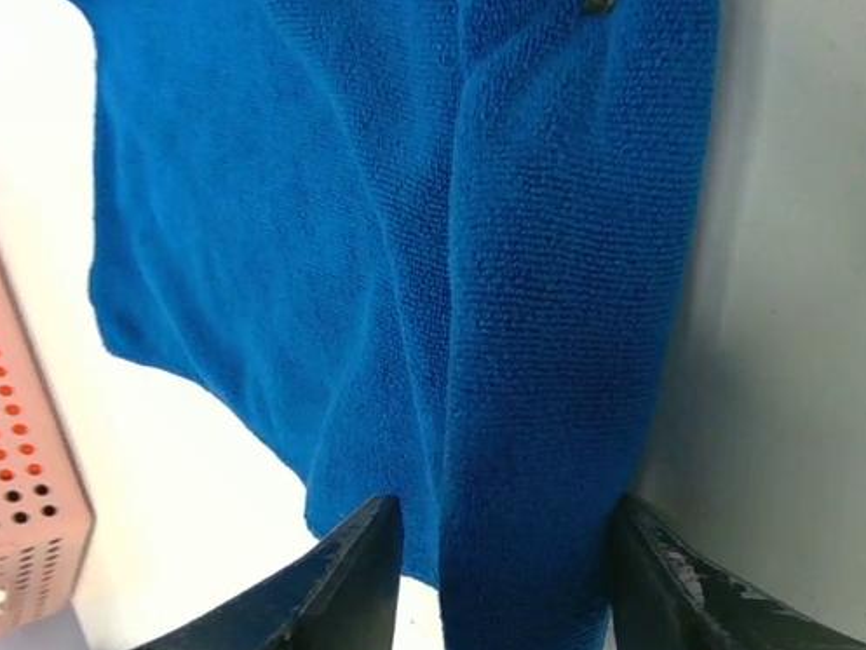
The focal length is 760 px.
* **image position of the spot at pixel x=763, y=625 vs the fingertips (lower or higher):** lower
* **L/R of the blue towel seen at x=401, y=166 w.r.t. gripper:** left
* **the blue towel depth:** 14.6 centimetres
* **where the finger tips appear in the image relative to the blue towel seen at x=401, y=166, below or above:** below
